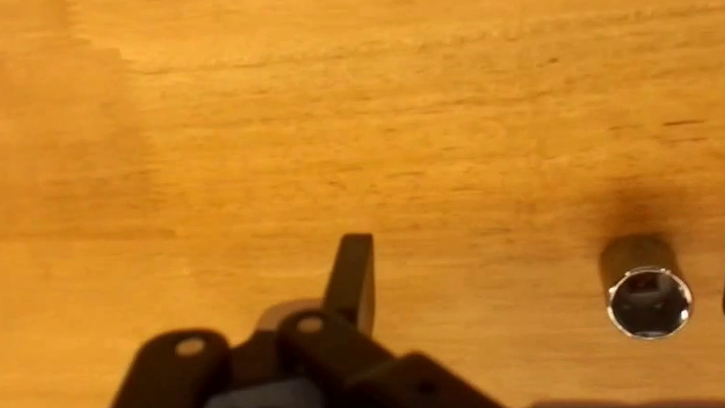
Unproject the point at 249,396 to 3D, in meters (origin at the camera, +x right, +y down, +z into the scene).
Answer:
(-0.018, 0.032, 0.112)

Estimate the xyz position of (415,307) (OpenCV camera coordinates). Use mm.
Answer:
(21, 40, 259)

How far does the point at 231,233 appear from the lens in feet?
0.880

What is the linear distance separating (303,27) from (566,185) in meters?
0.107

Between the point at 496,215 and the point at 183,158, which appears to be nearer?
the point at 496,215

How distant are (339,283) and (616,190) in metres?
0.130

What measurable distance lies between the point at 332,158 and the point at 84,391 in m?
0.167

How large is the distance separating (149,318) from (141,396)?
20.3cm

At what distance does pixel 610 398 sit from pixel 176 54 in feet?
0.685

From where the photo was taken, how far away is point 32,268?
29.9cm

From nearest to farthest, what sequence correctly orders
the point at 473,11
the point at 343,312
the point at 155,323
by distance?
1. the point at 343,312
2. the point at 473,11
3. the point at 155,323

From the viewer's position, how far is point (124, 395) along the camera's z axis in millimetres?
100

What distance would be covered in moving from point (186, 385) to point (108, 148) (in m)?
0.189

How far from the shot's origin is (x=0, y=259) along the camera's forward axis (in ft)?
0.992

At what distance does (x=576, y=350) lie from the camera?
0.812ft

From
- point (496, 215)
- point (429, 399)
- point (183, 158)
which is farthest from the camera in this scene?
point (183, 158)

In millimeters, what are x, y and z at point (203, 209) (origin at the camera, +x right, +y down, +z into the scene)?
(-61, 2, 267)

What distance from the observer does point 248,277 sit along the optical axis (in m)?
0.273

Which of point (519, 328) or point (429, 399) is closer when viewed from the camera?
point (429, 399)

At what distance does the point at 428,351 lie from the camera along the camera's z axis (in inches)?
10.40

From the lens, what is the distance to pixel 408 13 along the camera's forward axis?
0.220 m

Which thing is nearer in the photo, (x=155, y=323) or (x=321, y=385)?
(x=321, y=385)

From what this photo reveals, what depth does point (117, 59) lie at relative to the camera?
255 millimetres
